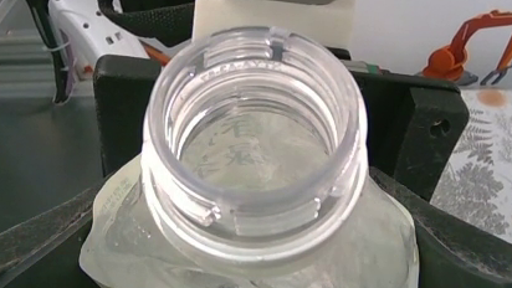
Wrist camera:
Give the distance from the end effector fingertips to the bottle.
2.7 in

